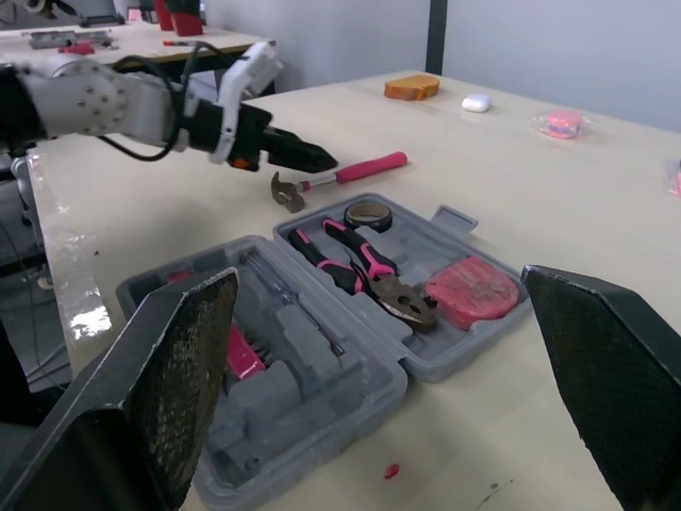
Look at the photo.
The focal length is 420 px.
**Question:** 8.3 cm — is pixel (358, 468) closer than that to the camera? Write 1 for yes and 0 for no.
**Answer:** 0

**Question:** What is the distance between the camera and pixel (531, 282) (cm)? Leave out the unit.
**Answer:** 9.6

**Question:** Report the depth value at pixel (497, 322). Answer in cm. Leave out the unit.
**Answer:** 26.6

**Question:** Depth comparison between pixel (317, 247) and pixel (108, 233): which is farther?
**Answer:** pixel (108, 233)

